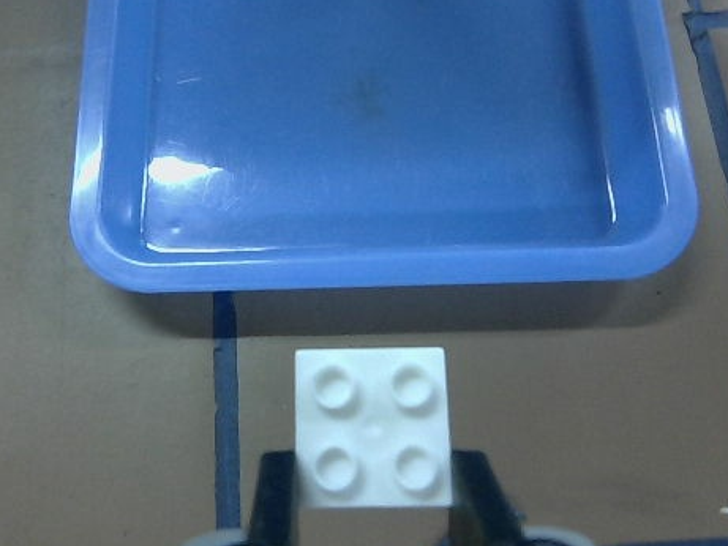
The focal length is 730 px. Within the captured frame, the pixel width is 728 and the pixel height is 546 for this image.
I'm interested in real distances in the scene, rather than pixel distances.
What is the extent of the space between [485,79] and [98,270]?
20.3 cm

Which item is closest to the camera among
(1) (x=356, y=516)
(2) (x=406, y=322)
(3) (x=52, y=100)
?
(1) (x=356, y=516)

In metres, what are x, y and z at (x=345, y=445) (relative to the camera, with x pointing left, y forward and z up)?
(0.004, 0.150, -0.035)

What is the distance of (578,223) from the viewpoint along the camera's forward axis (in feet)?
1.123

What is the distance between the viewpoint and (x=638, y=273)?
0.996 feet

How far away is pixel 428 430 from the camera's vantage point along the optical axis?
151mm

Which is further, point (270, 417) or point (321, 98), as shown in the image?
point (321, 98)

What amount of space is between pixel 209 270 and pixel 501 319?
129mm

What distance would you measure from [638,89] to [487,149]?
0.233 ft

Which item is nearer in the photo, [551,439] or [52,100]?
[551,439]

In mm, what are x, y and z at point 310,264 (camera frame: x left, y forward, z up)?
(22, 302, 4)

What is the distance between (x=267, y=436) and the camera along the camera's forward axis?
1.028 feet

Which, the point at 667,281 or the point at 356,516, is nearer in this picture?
the point at 356,516

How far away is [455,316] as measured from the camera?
32.9cm

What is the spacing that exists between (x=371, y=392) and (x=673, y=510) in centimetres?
21.3

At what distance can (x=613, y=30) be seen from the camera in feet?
1.157

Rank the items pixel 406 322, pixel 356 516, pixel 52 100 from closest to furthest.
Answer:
pixel 356 516
pixel 406 322
pixel 52 100

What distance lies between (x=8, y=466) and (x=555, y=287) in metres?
0.249

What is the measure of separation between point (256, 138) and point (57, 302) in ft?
0.392

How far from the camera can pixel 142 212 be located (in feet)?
1.106

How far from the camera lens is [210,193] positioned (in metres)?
0.342

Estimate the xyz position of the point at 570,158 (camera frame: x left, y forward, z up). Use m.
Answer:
(-0.097, 0.351, 0.054)

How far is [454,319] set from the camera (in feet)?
1.078
